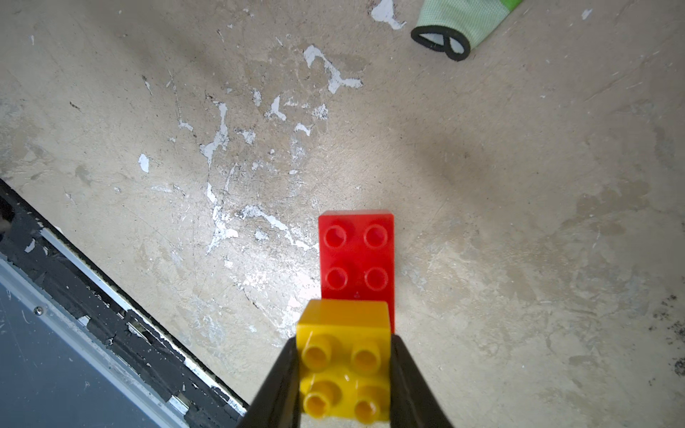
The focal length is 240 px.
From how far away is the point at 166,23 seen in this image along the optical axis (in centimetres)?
23.3

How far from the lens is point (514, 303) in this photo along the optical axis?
229mm

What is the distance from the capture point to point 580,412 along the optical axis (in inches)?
9.23

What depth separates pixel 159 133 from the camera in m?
0.246

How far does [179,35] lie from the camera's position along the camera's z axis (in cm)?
23.3

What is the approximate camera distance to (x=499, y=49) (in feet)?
0.679

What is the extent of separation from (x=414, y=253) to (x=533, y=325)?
0.130m

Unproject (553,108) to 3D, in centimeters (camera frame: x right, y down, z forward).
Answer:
(18.5, -8.4, 20.8)

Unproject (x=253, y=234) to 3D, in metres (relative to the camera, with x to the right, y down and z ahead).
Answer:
(-0.089, 0.021, 0.248)

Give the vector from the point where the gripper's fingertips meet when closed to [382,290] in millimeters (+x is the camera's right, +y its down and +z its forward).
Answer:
(17, -20, 6)

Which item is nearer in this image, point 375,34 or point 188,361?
point 375,34

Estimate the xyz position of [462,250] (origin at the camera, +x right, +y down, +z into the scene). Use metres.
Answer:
(0.116, 0.033, 0.229)

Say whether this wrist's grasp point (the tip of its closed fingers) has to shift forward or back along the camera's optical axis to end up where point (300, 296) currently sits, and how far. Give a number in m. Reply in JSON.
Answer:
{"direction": "forward", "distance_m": 0.155}

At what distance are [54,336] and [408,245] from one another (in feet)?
1.363

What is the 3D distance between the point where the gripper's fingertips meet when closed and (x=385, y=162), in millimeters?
168

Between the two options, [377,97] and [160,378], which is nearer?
[377,97]

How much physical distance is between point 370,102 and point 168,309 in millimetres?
296

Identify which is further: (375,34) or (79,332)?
(79,332)

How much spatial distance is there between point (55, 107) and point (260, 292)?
0.283 metres

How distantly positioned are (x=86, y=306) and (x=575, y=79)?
1.764ft

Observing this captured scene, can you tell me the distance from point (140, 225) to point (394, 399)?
30.3cm

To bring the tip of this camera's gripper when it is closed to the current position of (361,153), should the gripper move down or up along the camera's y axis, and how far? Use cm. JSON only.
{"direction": "up", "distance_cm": 10.3}

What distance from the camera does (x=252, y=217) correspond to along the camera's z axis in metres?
0.246

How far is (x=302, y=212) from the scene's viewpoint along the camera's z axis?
24.0 cm

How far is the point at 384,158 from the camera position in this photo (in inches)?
8.93
